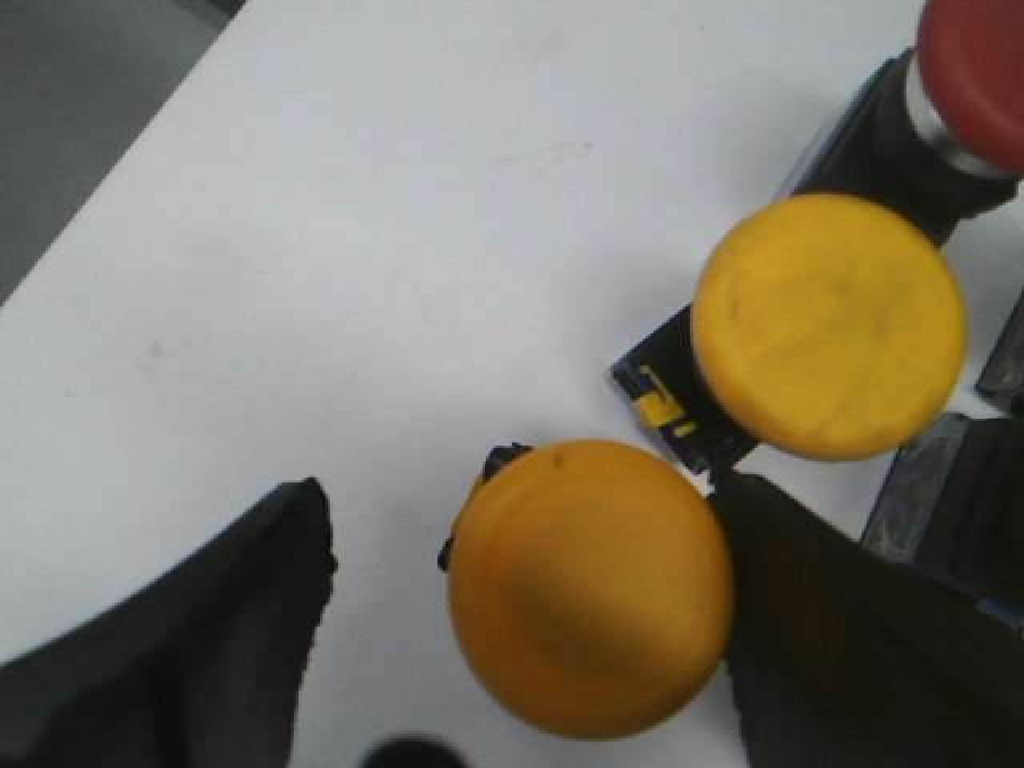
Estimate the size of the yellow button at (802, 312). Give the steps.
Actual span ≈ 3.7 cm
Opposite edges: (707, 265), (952, 388)
Span in the image = sqrt((952 - 707)^2 + (388 - 265)^2) = 274 px
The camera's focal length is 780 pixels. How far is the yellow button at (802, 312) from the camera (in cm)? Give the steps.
Depth = focal length * actual span / span in the image = 780 * 3.7 / 274 = 10.5 cm
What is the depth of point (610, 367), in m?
0.170
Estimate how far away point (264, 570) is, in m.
0.098
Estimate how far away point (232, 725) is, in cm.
8.7
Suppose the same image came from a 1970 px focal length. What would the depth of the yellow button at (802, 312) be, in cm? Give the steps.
Depth = focal length * actual span / span in the image = 1970 * 3.7 / 274 = 26.6 cm
